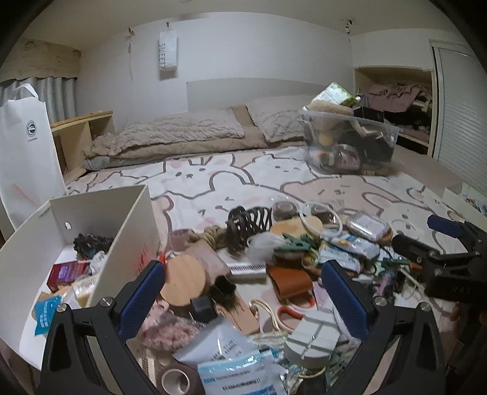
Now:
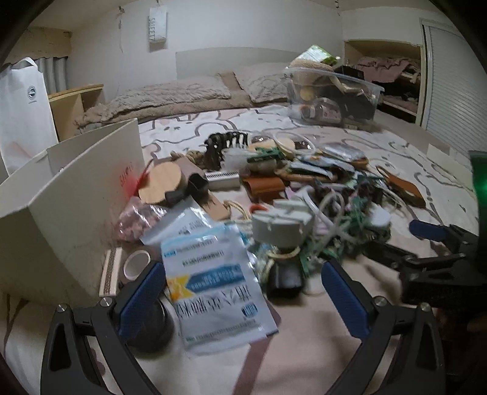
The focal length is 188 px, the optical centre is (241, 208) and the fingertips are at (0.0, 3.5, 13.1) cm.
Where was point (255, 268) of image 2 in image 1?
[286, 386]
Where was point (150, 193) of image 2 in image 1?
[172, 291]
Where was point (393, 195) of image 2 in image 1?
[414, 281]
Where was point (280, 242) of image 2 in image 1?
[310, 365]
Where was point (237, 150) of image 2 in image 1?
[263, 238]
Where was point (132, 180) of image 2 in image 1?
[148, 261]
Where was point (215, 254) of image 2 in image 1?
[252, 381]
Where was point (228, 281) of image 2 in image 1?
out of view
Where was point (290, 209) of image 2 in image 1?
[320, 325]
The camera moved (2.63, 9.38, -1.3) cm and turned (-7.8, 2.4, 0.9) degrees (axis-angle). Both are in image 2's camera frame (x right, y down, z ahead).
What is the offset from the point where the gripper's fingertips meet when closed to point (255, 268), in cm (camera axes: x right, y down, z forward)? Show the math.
Same point in image 1: (286, 386)
Lens distortion: too large to triangulate
Estimated depth ≈ 14.1 cm
Right of the camera ≈ 1.1 cm
Down from the camera ≈ 4.7 cm
Offset = (right, down, depth) - fingertips = (1.1, 4.7, 14.1) - (0.0, 3.5, 13.1) = (1.1, 1.2, 1.0) cm
Between the fingers? maybe
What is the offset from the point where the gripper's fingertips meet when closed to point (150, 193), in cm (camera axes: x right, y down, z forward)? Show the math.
Same point in image 1: (172, 291)
Lens distortion: too large to triangulate
Estimated depth ≈ 21.8 cm
Right of the camera ≈ -11.6 cm
Down from the camera ≈ -1.9 cm
Offset = (right, down, depth) - fingertips = (-11.6, -1.9, 21.8) - (0.0, 3.5, 13.1) = (-11.6, -5.4, 8.7) cm
Between the fingers? no
